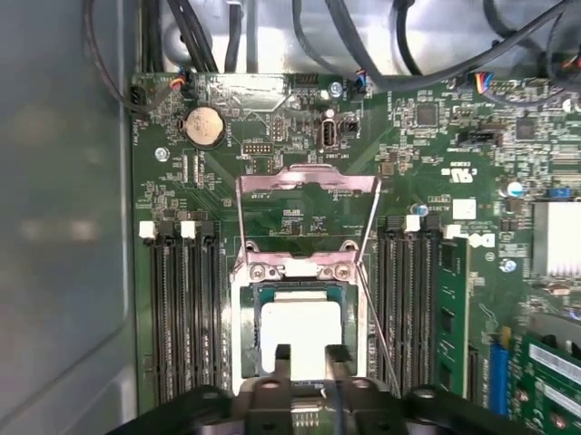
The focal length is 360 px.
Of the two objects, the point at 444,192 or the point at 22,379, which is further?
the point at 444,192

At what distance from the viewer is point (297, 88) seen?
19.8cm

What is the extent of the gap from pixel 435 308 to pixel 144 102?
196mm

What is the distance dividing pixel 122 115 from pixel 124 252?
0.238 ft

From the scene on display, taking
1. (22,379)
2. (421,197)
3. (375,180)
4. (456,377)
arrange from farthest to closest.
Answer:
(421,197) > (456,377) > (375,180) > (22,379)

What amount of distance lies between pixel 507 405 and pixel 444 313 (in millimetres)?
67

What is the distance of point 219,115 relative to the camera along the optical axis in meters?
0.192

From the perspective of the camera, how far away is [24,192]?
11.4cm

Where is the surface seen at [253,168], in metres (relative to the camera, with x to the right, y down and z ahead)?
(-0.019, -0.030, 0.199)

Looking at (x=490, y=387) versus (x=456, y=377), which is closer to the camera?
(x=456, y=377)

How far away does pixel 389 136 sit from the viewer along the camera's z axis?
0.663ft

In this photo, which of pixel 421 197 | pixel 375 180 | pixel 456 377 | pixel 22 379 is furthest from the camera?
pixel 421 197

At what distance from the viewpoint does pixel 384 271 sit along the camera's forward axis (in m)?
0.203

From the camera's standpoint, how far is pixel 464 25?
8.45 inches

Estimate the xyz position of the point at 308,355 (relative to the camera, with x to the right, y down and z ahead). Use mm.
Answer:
(10, 72, 194)

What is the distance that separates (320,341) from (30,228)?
0.142m

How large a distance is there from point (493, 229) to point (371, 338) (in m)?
0.095

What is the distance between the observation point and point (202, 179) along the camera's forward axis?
0.650 ft

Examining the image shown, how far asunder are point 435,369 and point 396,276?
0.058 metres

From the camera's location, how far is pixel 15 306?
0.110 meters

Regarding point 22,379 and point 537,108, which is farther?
point 537,108

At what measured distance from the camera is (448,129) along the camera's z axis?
0.204m

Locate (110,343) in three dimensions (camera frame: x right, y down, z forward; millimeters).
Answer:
(-87, 59, 173)
